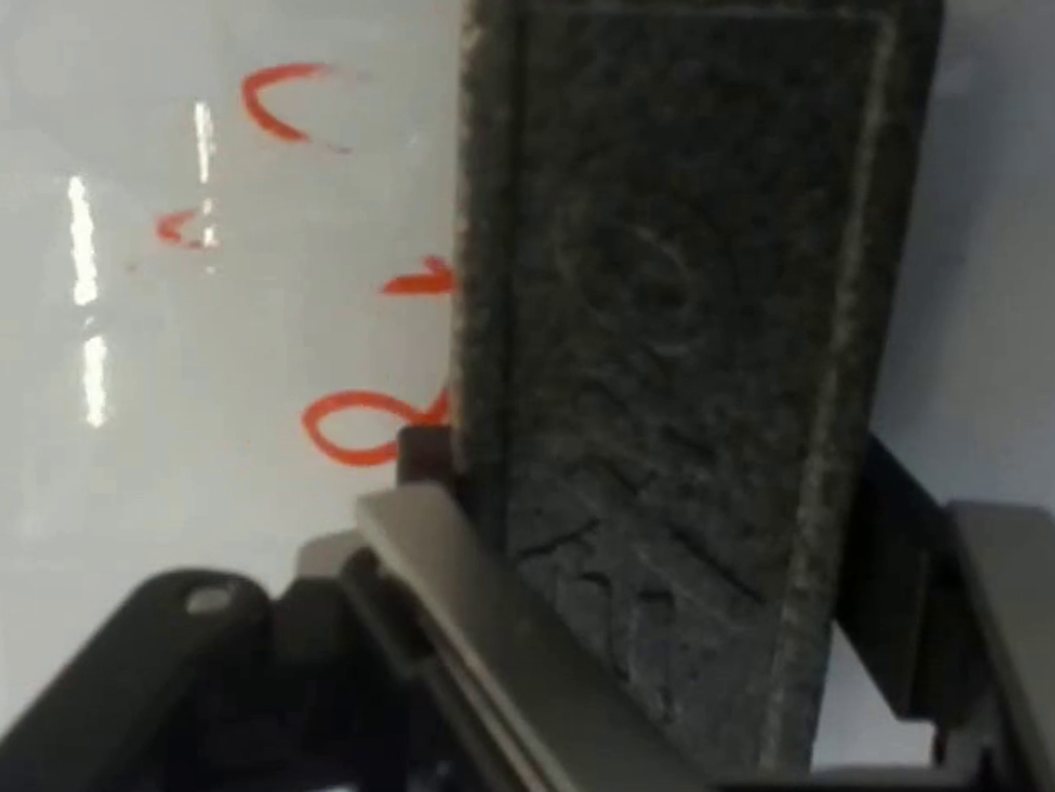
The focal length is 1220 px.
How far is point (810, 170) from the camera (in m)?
0.135
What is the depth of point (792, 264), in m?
0.138
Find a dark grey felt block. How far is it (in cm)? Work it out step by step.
Location: (695, 59)
Edge pixels: (454, 337), (879, 353)
Apparent size = sqrt((879 - 454)**2 + (353 - 337)**2) = 425 px
True size ~ 4.9 cm
Distance = focal length * true size / apparent size = 1220 * 4.9 / 425 = 14.1 cm
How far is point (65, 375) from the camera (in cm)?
18.2
